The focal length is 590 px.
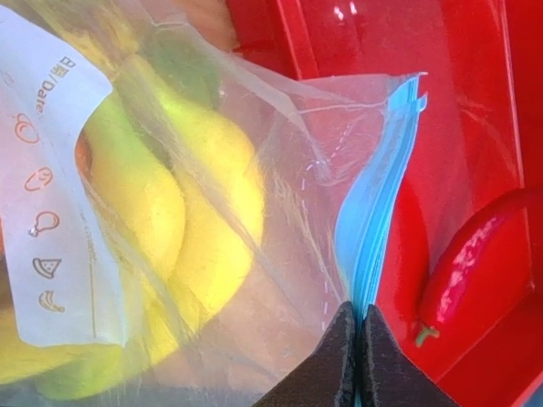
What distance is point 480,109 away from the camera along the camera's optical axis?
0.507m

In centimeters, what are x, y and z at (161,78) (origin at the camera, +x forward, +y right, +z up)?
(23.7, -4.0, 4.7)

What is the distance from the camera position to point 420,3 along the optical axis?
1.453 ft

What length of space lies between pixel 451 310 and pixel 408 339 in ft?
0.149

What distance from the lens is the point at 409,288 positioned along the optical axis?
494mm

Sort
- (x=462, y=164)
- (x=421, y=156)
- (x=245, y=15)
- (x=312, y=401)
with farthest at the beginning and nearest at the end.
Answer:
(x=462, y=164) → (x=421, y=156) → (x=245, y=15) → (x=312, y=401)

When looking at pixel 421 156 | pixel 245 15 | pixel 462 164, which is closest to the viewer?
pixel 245 15

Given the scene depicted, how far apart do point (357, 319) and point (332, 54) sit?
0.992 feet

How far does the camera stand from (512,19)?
49.4 cm

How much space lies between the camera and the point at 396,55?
1.436 feet

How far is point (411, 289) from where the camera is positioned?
496 mm

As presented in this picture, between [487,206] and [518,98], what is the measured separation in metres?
0.104

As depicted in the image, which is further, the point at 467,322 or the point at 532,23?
the point at 467,322

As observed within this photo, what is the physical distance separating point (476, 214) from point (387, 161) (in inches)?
15.96

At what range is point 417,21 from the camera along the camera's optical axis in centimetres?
44.4

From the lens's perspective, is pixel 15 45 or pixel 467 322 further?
pixel 467 322

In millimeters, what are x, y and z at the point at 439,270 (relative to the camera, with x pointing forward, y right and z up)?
(496, 145, -58)

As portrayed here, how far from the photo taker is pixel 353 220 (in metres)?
0.147

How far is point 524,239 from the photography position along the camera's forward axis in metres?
0.582

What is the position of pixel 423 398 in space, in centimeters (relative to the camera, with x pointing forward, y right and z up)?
(8.4, 2.2, -2.9)

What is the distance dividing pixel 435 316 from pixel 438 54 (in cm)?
21.6

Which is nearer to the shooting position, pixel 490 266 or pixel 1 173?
pixel 1 173

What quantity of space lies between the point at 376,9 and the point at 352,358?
357 mm
